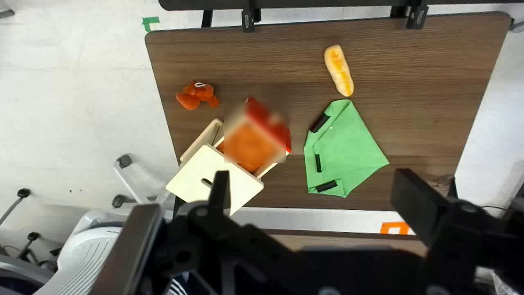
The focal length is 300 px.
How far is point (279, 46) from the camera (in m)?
0.56
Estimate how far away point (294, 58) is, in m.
0.57
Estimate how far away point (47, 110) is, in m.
1.52
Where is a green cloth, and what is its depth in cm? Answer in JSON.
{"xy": [342, 144], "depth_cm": 65.4}
